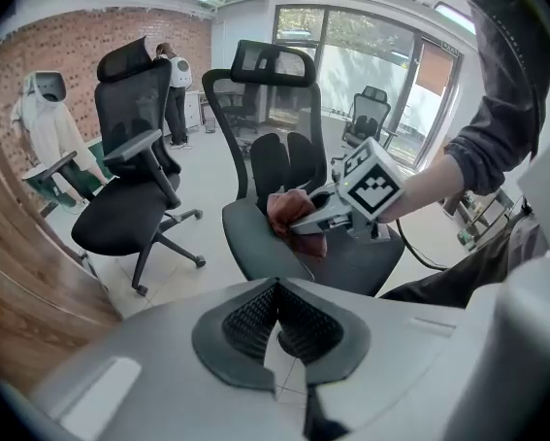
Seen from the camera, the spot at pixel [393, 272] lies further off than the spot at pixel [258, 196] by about 33 centimetres.
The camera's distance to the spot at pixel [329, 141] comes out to 203 centimetres.
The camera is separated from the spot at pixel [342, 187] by 17 centimetres.
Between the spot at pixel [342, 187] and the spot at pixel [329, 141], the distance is 235 centimetres.
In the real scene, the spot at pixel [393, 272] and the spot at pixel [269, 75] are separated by 138 centimetres, point to point.
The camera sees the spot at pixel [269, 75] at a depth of 39 centimetres.
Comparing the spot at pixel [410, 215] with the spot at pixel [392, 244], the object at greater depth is the spot at pixel [410, 215].
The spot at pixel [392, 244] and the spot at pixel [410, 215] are 146 centimetres apart.
